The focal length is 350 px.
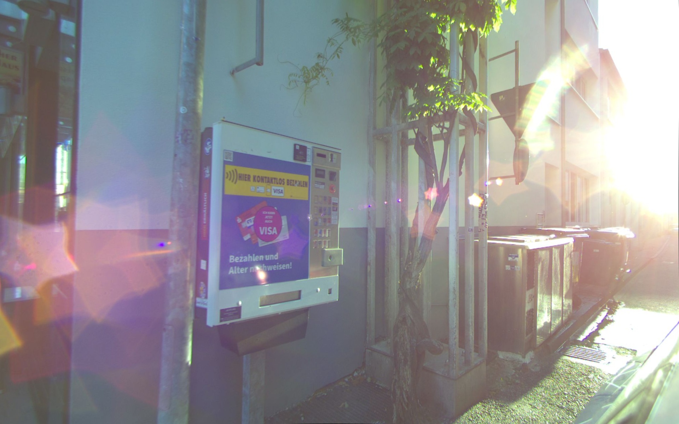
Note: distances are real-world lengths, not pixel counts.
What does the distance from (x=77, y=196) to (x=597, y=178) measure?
1443 centimetres

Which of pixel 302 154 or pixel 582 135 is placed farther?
pixel 582 135

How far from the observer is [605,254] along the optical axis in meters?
8.39

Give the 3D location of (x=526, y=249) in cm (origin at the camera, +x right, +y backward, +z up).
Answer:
(210, -386, -45)

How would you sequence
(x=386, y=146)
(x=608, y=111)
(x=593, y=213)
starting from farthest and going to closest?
1. (x=608, y=111)
2. (x=593, y=213)
3. (x=386, y=146)

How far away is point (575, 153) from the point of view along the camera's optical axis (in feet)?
30.5

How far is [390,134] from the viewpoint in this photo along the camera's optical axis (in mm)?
3321

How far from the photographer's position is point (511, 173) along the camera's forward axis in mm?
5077

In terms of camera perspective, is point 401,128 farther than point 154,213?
Yes

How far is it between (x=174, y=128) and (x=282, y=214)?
0.84 meters

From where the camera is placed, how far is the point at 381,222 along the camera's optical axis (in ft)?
11.7

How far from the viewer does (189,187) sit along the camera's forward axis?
1.76m

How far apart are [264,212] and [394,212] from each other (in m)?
2.01

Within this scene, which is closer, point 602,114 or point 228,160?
point 228,160

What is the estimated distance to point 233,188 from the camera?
1888mm

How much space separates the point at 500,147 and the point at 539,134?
214cm

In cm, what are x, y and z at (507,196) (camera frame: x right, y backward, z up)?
(290, -591, 18)

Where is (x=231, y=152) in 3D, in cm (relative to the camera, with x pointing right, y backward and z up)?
(-55, -186, 28)

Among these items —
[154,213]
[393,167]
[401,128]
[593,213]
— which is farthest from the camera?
[593,213]

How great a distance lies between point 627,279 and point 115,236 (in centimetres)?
1181

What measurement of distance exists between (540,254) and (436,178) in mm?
2149

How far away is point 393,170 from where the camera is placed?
147 inches

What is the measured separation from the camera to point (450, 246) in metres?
4.34
